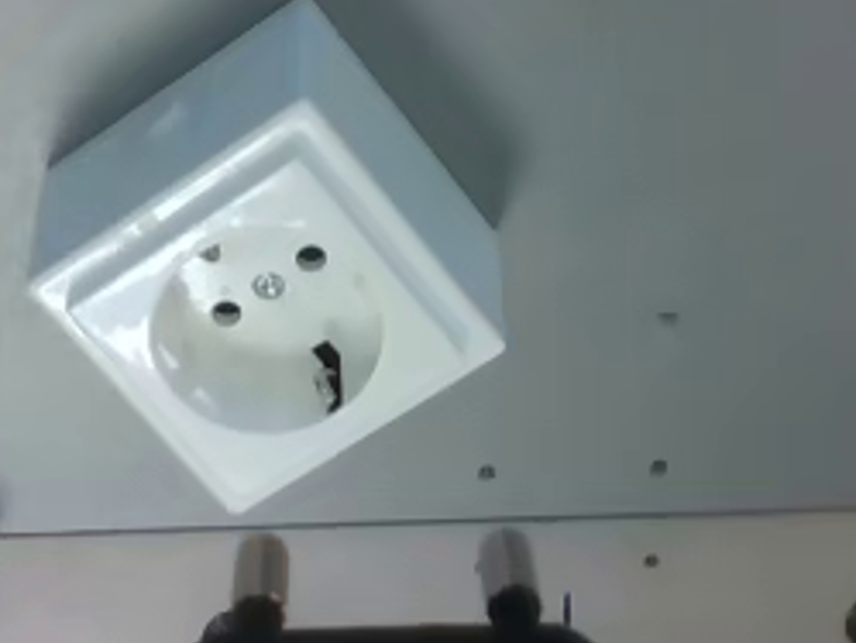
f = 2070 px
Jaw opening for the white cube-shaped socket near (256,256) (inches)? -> 2.9 in.
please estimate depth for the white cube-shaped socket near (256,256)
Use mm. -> 369 mm.
